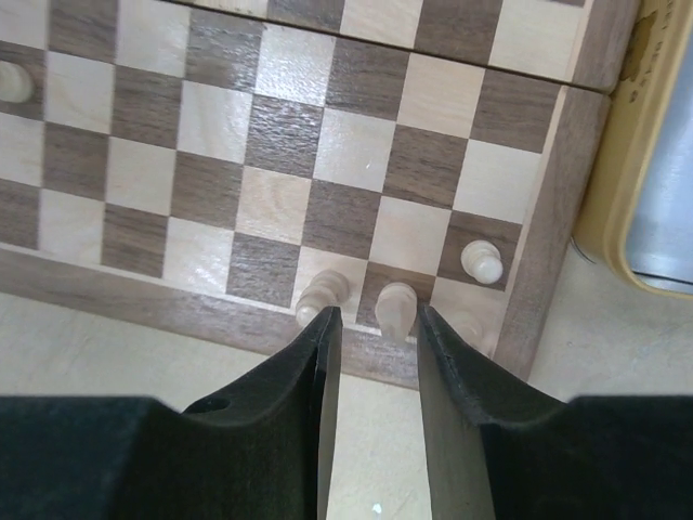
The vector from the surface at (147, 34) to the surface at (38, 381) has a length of 20.0 centimeters.
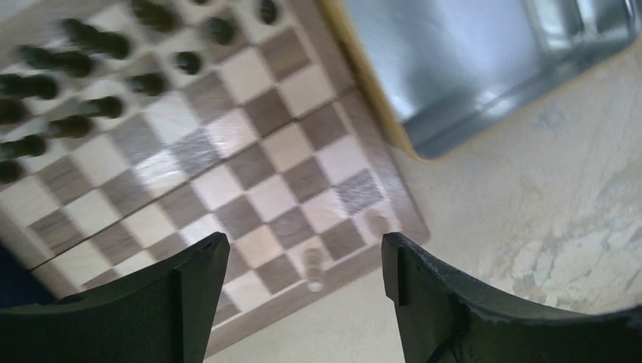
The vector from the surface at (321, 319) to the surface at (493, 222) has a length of 19.0 centimeters.
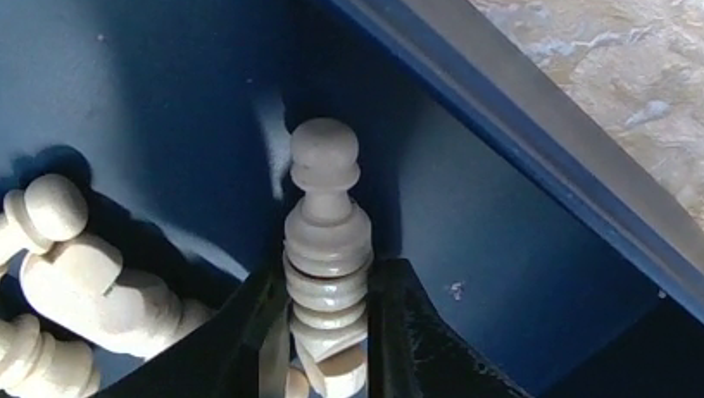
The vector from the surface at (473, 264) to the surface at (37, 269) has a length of 8.6 centimeters.
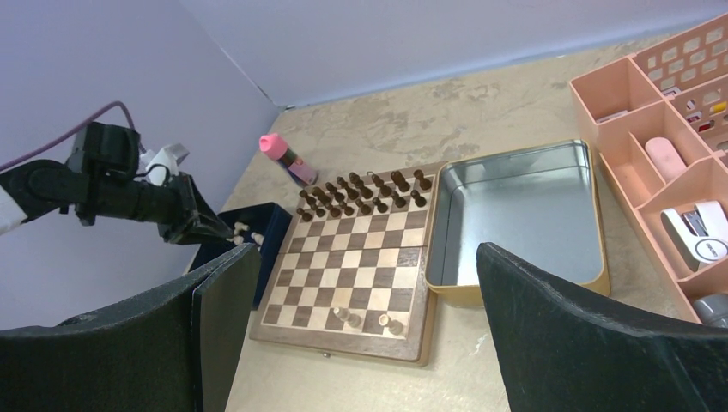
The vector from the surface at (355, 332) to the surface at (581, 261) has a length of 27.5 centimeters.
